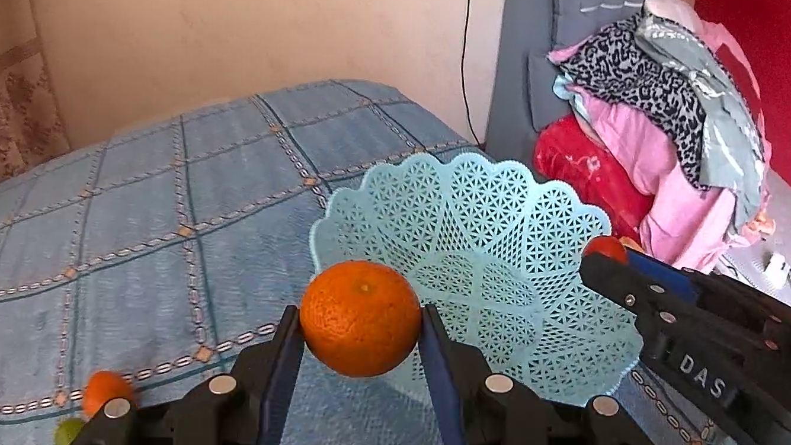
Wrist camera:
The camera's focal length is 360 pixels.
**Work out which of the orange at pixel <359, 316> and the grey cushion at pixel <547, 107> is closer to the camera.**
the orange

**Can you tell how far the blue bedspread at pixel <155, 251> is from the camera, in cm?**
28.5 cm

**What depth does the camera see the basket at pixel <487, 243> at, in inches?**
11.0 in

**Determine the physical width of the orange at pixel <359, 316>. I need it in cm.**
3.7 cm

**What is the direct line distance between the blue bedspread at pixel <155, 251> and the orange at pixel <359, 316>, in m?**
0.257 m

